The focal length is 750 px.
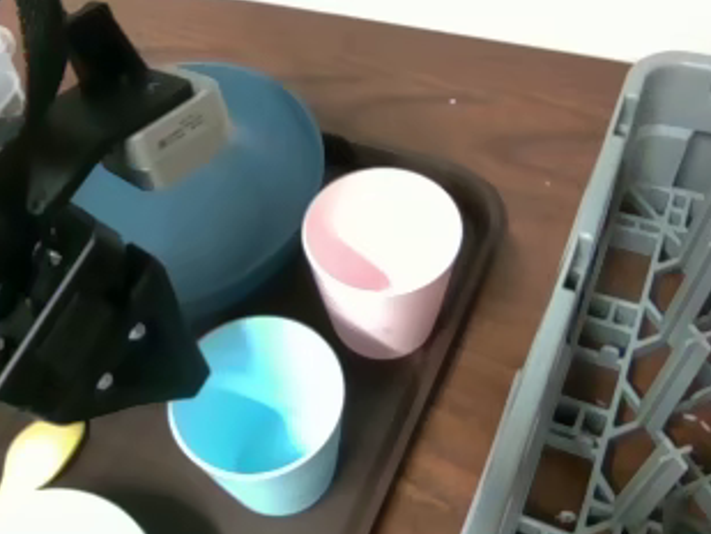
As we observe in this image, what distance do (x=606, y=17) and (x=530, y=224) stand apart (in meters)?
0.17

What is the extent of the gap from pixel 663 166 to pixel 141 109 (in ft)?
1.03

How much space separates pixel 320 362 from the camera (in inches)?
13.05

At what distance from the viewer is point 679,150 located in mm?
434

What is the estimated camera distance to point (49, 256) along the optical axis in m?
0.23

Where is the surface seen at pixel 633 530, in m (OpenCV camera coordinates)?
(0.124, 0.118, 0.341)

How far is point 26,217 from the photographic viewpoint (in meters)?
0.23

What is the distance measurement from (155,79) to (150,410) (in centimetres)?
21.2

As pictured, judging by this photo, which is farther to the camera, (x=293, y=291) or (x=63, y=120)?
(x=293, y=291)

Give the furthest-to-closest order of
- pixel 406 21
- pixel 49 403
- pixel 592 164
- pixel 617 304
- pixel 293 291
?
pixel 406 21
pixel 592 164
pixel 293 291
pixel 617 304
pixel 49 403

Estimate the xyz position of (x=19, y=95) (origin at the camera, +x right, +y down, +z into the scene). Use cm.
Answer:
(-22.3, -11.4, 48.1)

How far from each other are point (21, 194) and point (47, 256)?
0.02 m

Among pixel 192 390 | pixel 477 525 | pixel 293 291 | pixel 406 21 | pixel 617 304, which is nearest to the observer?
pixel 477 525

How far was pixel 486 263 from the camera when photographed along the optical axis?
448 mm

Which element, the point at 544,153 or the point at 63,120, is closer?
the point at 63,120

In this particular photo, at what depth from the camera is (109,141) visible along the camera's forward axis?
0.23 meters

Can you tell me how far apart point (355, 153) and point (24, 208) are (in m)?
0.31

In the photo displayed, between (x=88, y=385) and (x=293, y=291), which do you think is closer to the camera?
(x=88, y=385)

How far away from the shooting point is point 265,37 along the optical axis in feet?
1.95

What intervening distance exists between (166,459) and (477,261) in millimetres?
209

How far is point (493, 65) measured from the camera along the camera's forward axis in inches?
21.90

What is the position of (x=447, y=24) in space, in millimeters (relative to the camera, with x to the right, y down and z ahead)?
(66, -180, 579)

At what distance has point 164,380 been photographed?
10.87 inches
